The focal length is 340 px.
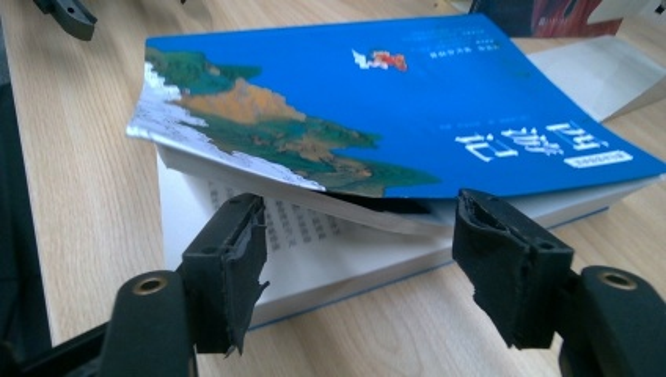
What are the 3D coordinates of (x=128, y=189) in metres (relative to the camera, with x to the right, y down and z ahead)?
(-0.103, 0.000, 0.171)

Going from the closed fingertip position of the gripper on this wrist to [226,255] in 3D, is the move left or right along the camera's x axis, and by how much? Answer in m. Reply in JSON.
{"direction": "left", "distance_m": 0.030}

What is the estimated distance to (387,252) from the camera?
14.4cm

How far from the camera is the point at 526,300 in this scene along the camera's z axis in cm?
7.0

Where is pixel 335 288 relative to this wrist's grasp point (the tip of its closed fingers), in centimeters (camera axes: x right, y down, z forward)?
(-0.8, 3.4, 2.7)

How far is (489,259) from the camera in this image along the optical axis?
0.267 feet

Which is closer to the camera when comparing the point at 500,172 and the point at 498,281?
the point at 498,281

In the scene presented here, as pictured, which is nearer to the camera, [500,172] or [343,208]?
[343,208]

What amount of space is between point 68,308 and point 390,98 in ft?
0.58

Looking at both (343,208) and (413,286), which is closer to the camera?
(343,208)

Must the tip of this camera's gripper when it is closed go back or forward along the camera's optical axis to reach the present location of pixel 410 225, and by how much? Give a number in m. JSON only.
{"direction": "forward", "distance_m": 0.027}

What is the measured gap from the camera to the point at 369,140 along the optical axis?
0.547 ft

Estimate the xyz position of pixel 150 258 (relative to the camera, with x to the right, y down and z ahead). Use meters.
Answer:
(-0.082, 0.031, 0.153)

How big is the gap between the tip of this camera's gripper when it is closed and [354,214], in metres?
0.01

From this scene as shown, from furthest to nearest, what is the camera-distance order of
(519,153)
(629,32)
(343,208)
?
1. (629,32)
2. (519,153)
3. (343,208)

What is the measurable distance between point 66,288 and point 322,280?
4.22 inches

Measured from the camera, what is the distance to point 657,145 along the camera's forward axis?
249 mm

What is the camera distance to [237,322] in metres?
0.07

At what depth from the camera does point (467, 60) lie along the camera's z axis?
0.727ft

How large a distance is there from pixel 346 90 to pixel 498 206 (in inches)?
4.80

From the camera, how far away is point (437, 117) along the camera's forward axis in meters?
0.18

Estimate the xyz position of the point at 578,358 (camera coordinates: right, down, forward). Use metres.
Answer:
(0.046, 0.032, 0.063)

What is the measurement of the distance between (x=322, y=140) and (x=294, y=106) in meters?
0.03

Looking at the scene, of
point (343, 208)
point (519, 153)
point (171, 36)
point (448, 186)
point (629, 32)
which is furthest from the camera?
point (629, 32)

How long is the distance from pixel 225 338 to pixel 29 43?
26.6 centimetres

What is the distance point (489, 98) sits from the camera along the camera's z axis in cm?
20.0

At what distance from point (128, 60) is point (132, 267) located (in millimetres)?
151
